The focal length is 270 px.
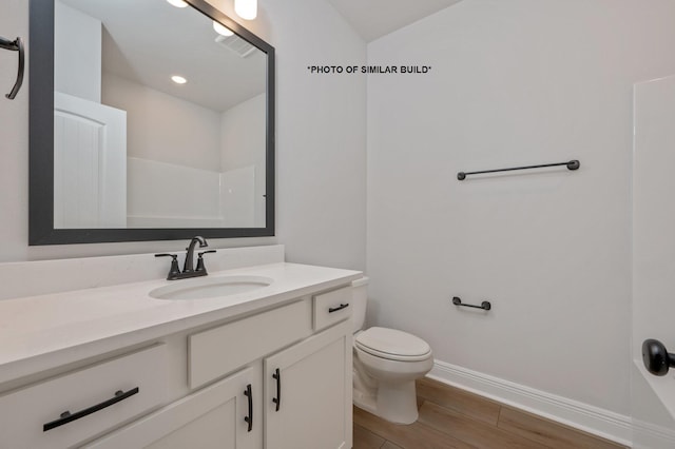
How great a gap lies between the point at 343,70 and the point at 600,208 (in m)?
1.71

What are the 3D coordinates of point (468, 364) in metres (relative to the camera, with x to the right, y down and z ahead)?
(0.82, 0.87, 1.71)

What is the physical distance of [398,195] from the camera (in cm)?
202

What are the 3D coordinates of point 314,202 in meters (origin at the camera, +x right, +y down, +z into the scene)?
(-0.14, -0.13, 1.69)

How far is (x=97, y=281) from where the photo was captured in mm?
843

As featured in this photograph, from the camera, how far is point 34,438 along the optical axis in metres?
0.41

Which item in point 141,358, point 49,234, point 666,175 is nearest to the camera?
point 141,358

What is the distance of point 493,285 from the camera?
1.63 metres

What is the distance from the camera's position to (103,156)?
91cm

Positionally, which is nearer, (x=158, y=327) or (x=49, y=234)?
(x=158, y=327)

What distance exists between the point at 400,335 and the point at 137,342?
1371mm

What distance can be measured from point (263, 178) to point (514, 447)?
5.65 feet

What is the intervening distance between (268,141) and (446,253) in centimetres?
130

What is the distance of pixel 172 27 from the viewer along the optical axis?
110cm

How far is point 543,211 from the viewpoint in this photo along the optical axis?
4.89 feet

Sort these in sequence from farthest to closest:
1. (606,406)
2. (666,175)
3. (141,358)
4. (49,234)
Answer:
(606,406)
(666,175)
(49,234)
(141,358)

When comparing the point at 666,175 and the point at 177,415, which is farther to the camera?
the point at 666,175

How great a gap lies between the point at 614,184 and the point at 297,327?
5.28 feet

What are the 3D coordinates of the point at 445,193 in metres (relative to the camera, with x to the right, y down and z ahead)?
(0.72, -0.21, 1.82)

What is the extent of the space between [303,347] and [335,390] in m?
0.29

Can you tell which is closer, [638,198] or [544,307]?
[638,198]

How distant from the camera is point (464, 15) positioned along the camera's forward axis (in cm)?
174

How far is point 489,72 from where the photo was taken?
5.44 feet
